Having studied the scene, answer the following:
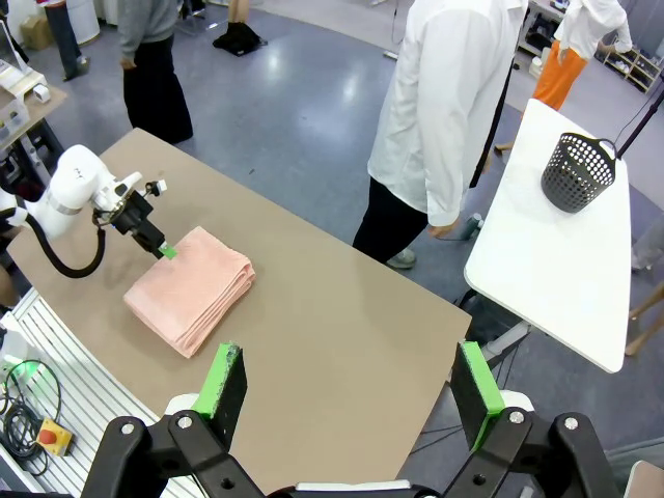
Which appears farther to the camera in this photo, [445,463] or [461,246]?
[461,246]

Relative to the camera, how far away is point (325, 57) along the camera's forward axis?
9.729 feet

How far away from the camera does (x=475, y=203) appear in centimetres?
227.7

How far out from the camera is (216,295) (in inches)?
30.30

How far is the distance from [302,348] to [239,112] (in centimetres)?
215.4

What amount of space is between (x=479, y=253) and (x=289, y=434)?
67.9 cm

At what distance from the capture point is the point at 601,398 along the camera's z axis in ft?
5.35

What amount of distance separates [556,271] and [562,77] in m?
1.83

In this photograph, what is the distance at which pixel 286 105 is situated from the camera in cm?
255.0

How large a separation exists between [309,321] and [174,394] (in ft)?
1.12

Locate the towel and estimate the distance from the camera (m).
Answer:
(192,292), 0.765 m

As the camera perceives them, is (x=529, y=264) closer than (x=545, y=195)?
Yes

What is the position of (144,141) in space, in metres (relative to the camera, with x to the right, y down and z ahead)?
(-0.609, -0.364, 1.059)

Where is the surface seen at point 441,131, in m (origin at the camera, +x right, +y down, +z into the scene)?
(0.227, -0.263, 0.745)

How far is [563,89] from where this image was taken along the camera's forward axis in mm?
2106

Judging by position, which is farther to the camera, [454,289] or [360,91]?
[360,91]

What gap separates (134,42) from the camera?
1.29 meters

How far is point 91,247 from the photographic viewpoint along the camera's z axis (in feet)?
2.79
